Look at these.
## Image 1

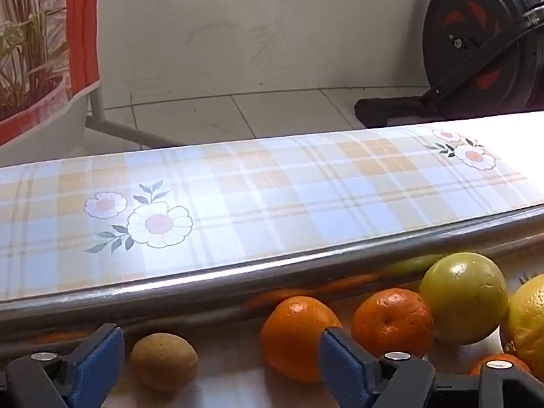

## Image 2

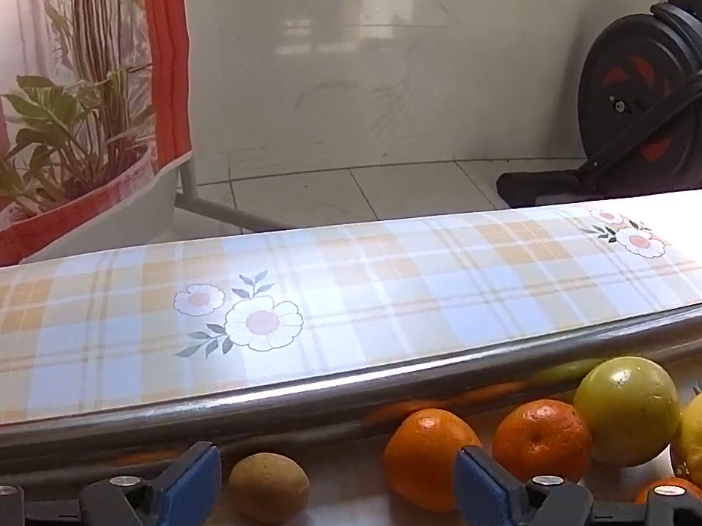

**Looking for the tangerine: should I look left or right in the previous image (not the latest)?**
right

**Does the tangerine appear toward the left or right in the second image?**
right

